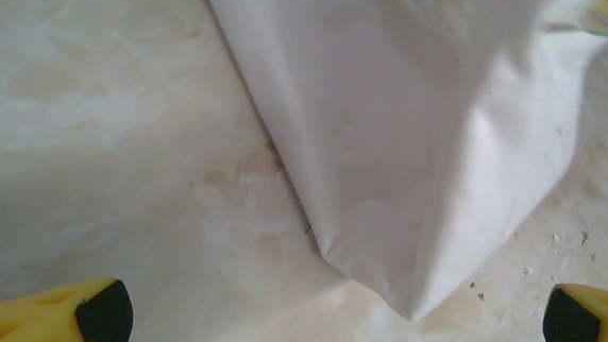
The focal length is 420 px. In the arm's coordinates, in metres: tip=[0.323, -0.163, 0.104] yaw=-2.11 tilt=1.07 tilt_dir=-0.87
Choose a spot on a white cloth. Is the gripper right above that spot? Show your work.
White cloth: at (310, 19)
Going straight down, the gripper lands at: (214, 336)
Error right in the image ≈ 0.022 m
Error up in the image ≈ 0.164 m
Image right, in the arm's axes = (cos(yaw), sin(yaw)) = (cos(-2.11), sin(-2.11)) = (-0.513, -0.858)
Image up, in the arm's axes = (-sin(yaw), cos(yaw)) = (0.858, -0.513)
Move = error right × image right + error up × image up = 0.022 × (-0.513, -0.858) + 0.164 × (0.858, -0.513) = (0.129, -0.103) m
Target = tip + move = (0.323, -0.163) + (0.129, -0.103) = (0.452, -0.266) m
Length of the move = √(0.129² + (-0.103)²) = 0.165 m
Lined up (within 0.02 m)? 0.165 ≥ 0.02, so no
